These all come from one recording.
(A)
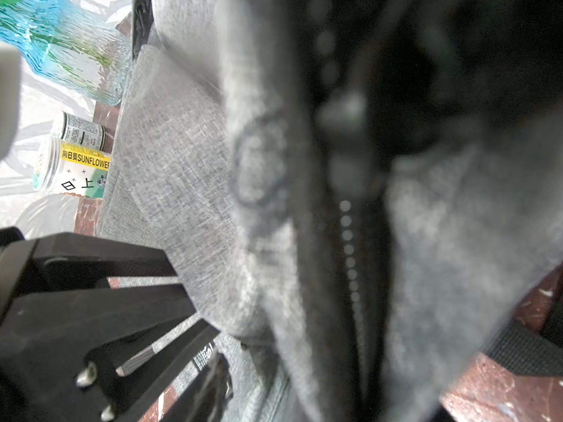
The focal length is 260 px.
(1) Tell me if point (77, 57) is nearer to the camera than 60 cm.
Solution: yes
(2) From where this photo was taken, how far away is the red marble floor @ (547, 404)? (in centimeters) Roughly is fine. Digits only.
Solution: 11
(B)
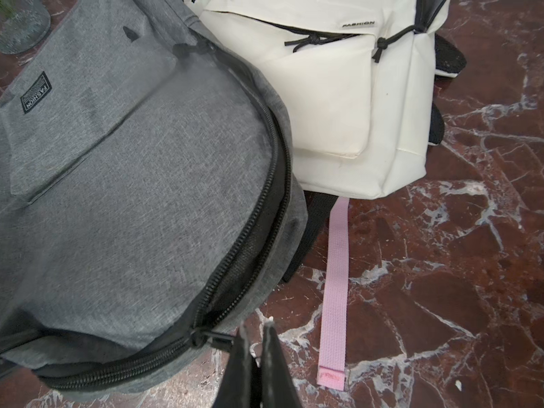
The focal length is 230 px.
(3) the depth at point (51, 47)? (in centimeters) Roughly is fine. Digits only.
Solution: 27
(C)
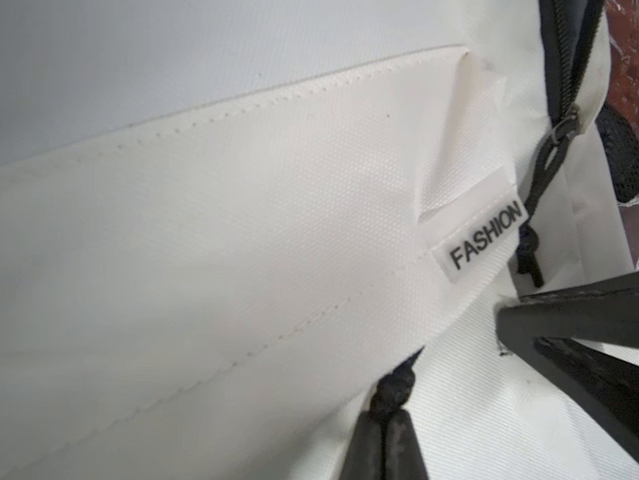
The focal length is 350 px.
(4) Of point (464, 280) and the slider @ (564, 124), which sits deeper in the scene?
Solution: slider @ (564, 124)
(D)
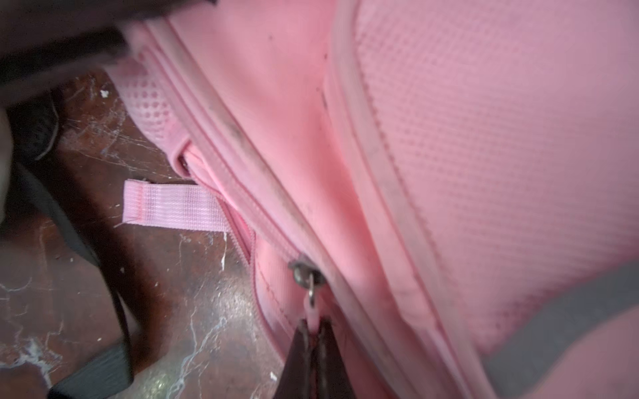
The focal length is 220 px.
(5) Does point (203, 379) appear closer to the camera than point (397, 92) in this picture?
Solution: no
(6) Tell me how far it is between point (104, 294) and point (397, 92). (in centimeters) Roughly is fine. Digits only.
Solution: 21
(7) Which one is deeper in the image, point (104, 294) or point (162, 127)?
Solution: point (104, 294)
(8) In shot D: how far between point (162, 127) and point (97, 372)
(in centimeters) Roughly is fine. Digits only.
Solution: 16
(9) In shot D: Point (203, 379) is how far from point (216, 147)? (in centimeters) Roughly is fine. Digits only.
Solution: 14
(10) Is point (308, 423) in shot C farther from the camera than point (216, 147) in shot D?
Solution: yes
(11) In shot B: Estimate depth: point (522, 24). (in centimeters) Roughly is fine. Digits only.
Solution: 36
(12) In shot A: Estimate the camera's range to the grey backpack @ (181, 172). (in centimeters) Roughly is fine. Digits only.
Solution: 12
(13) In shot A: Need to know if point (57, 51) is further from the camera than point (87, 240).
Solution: yes
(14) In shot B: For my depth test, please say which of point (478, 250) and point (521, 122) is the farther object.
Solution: point (521, 122)
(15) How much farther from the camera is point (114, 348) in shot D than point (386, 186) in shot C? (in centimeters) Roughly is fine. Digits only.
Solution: 3
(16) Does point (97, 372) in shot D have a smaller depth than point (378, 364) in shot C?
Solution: no
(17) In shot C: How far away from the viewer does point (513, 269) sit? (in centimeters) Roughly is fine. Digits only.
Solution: 13
